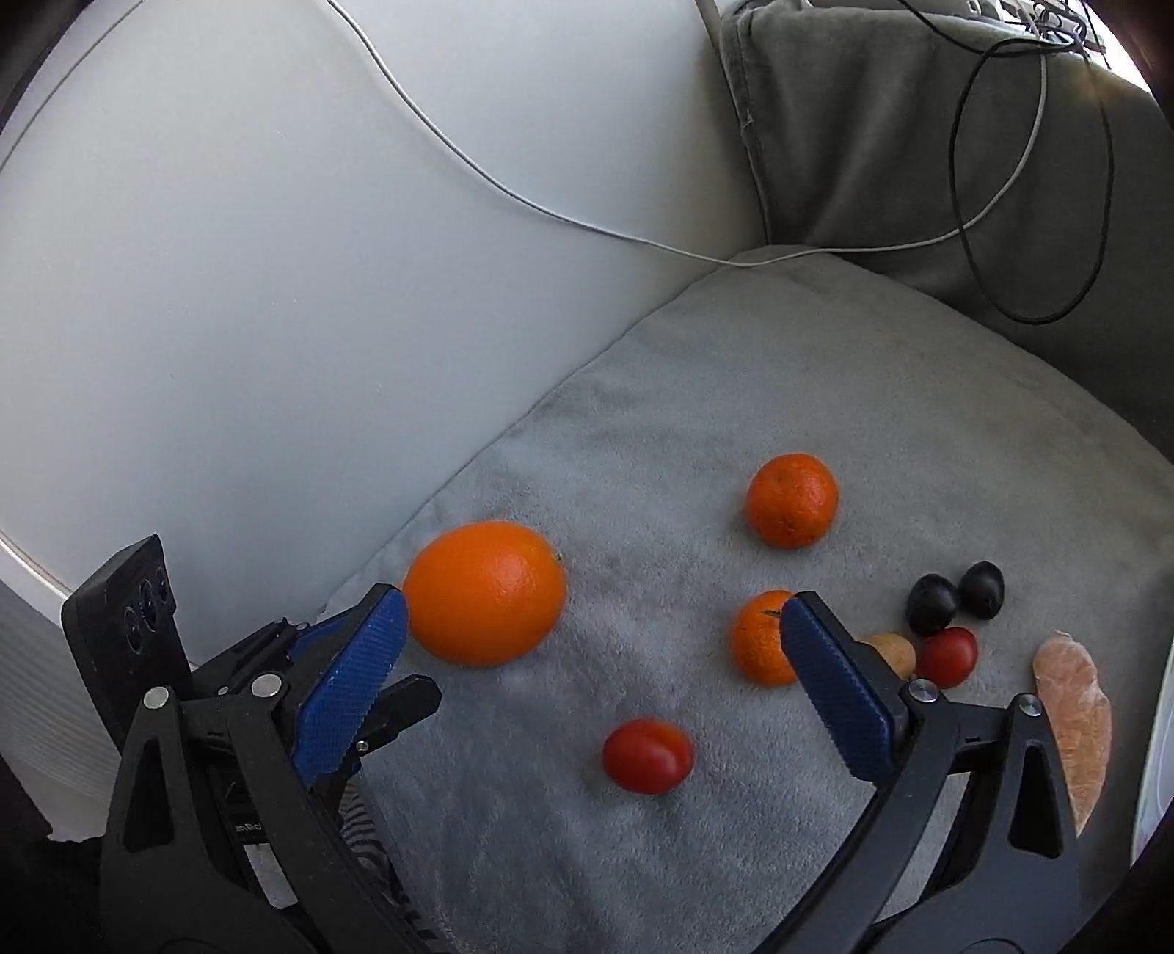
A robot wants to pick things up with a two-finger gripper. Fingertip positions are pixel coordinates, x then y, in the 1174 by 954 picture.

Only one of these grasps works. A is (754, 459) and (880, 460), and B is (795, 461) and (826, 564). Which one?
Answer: B

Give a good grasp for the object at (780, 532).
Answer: [[723, 509], [859, 517]]

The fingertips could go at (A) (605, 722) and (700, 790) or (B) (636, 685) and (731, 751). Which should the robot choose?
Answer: A

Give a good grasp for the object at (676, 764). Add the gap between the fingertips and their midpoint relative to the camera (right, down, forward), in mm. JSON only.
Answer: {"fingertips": [[647, 818], [655, 693]], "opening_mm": 50, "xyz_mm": [23, 107, 140]}

